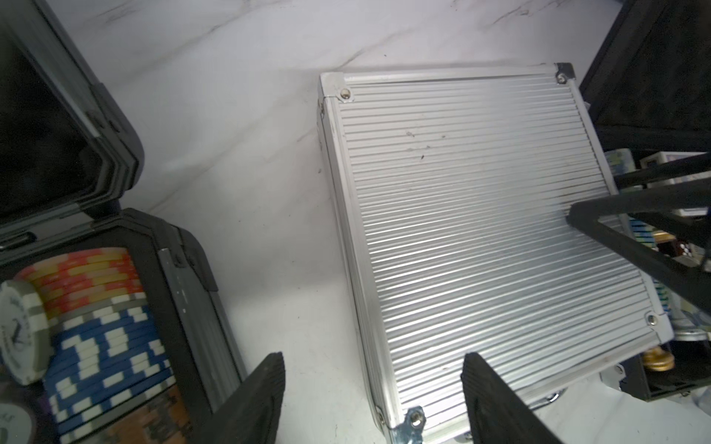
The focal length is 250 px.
Could you estimate how much farther pixel (300,55) is from the camera than pixel (67,381)? Answer: 12.4 cm
Depth estimate for pixel (249,236), please. Answer: 17.9 cm
Where along the depth axis is pixel (513,277), counting from the camera? Answer: 14.7 cm
From where the camera stands, is pixel (153,21) or pixel (405,374) closer? Answer: pixel (405,374)
